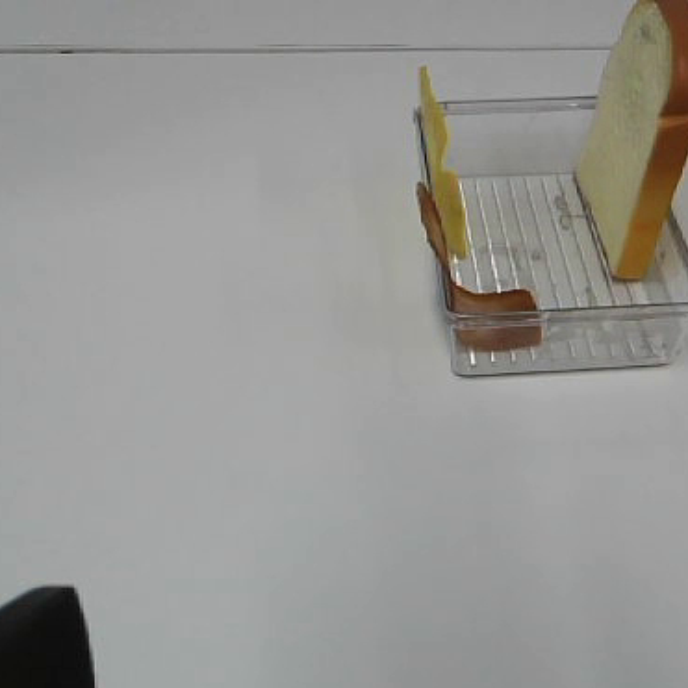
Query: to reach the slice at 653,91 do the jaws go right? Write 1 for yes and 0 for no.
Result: 1
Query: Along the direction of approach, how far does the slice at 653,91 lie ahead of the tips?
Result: ~0.39m
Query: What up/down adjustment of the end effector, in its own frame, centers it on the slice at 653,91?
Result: Up: 0.06m
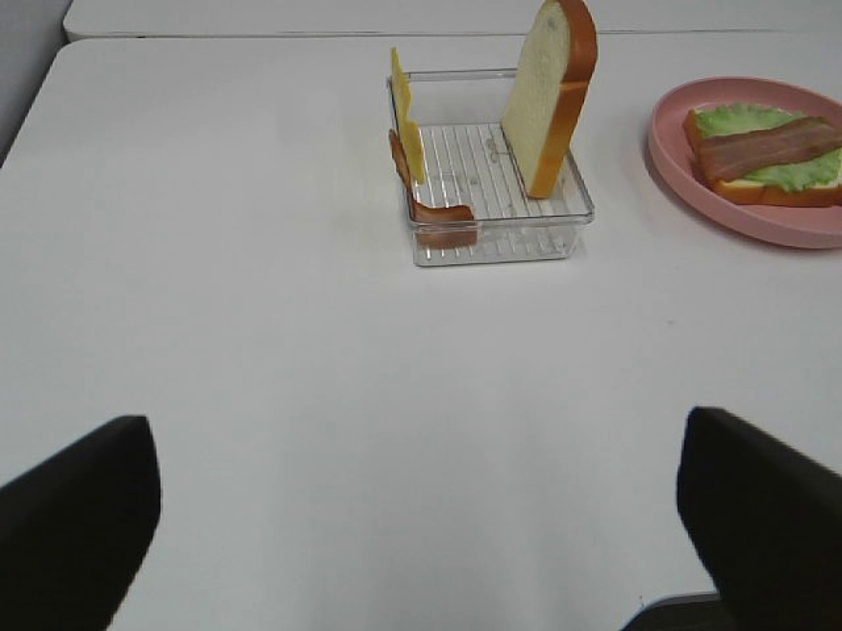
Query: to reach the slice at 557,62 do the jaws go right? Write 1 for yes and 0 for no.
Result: 1
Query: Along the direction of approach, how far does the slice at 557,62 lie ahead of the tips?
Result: ~0.39m
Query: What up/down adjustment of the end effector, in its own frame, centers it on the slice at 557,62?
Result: Up: 0.06m
